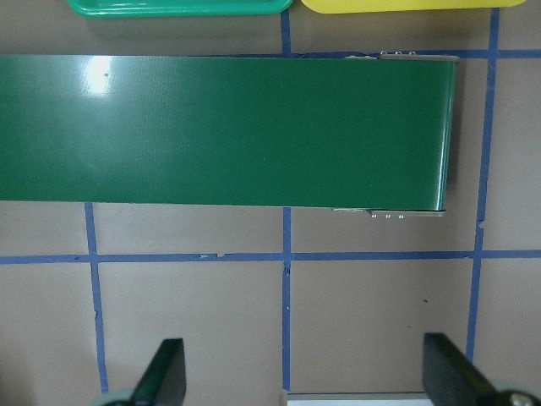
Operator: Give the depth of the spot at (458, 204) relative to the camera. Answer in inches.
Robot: 18.9 inches
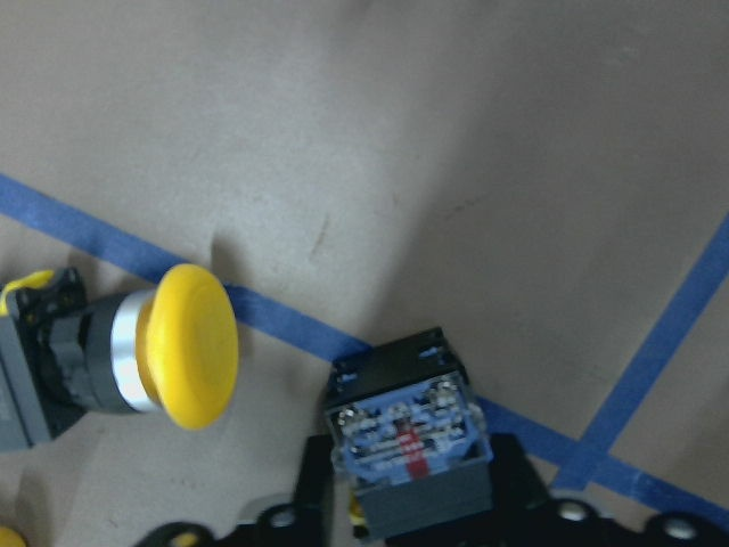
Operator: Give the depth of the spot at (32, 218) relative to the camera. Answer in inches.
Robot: 5.4 inches
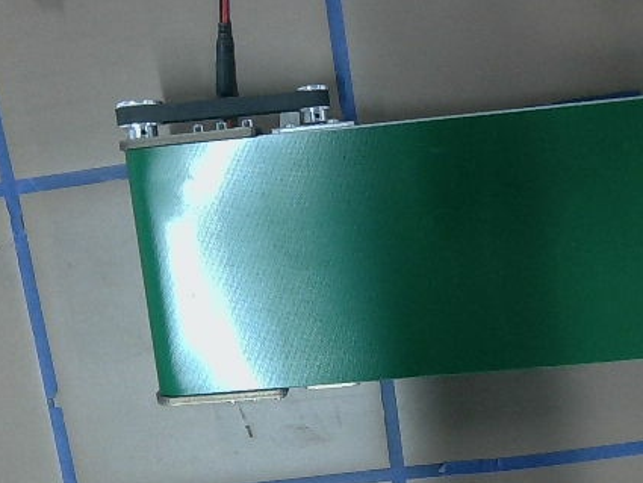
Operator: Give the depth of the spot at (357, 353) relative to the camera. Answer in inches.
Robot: 16.2 inches
